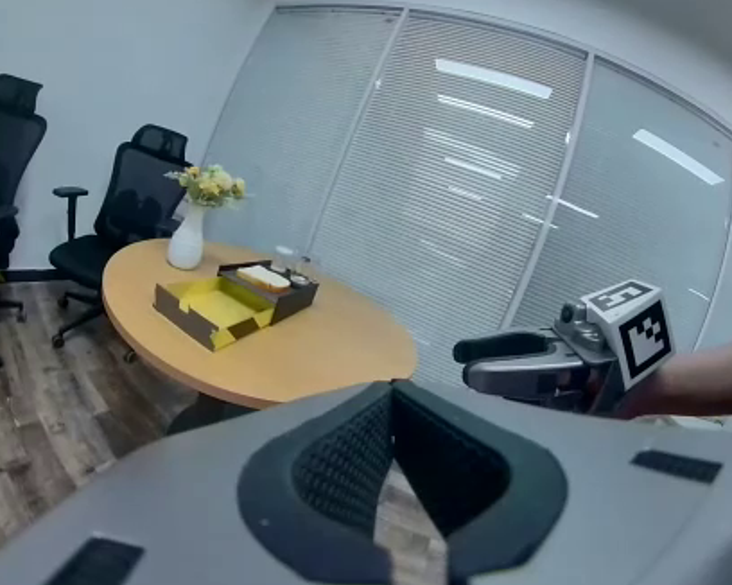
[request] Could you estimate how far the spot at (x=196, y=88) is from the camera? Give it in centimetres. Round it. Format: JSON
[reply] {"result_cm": 141}
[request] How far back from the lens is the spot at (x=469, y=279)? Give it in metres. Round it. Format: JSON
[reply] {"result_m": 1.24}
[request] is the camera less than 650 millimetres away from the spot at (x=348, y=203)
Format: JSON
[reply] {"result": false}
